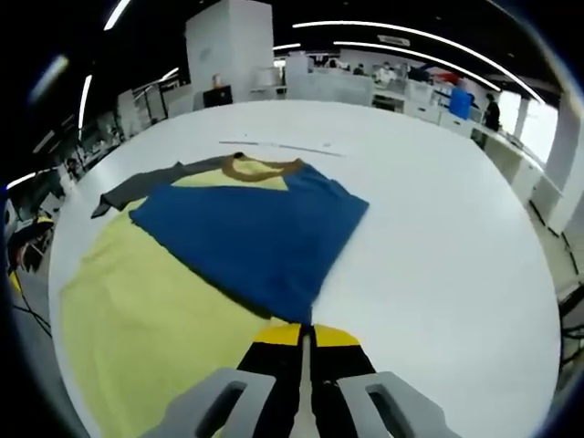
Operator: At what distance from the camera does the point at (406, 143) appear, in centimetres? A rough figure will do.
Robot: ~36 cm.
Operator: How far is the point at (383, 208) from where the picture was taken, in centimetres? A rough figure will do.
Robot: ~20 cm.
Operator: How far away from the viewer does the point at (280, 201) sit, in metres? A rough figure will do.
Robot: ~0.21 m.
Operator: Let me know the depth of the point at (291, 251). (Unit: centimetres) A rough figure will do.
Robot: ~16 cm.
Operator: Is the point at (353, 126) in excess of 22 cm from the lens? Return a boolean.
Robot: True
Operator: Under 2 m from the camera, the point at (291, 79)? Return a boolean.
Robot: True
